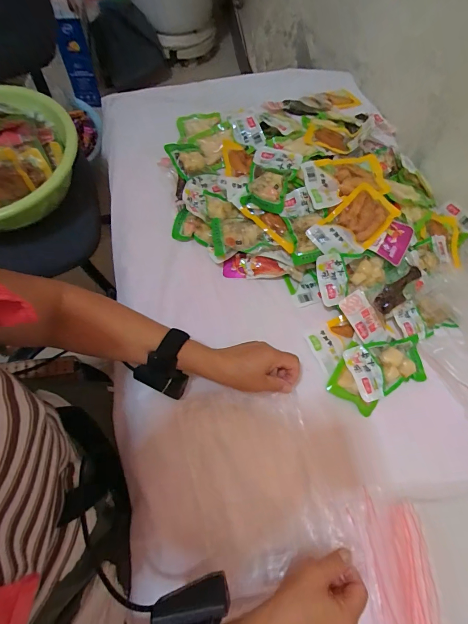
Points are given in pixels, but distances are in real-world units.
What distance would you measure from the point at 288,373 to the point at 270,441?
9.4 centimetres

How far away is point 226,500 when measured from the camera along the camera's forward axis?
1.377 feet

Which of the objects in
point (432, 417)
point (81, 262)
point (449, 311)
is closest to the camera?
point (432, 417)

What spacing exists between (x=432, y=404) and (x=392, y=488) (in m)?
0.140

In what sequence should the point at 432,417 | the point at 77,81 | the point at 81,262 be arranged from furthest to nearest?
the point at 77,81 > the point at 81,262 > the point at 432,417

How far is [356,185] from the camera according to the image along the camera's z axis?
1.762 feet

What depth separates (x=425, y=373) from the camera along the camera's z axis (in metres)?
0.501

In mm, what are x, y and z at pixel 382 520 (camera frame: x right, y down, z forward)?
(188, 265, 418)

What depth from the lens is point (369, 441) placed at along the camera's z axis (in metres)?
0.468

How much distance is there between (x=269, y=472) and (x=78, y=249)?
0.584m

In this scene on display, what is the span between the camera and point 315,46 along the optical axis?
0.990m

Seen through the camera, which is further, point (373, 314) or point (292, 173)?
point (292, 173)

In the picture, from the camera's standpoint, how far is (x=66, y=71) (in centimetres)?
131.1

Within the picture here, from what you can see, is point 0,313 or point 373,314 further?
point 373,314

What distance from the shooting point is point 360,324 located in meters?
0.507

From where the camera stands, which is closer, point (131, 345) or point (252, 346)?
point (131, 345)

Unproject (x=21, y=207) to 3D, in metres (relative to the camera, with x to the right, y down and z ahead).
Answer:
(-0.376, -0.185, 0.583)

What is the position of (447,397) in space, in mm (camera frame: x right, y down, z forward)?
(322, 128, 497)

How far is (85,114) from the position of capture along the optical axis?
1.150 m

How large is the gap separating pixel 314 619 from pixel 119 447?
0.973 feet

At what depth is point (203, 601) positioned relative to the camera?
0.987 feet

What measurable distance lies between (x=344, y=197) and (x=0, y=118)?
62.7 cm

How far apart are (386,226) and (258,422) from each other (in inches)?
14.07
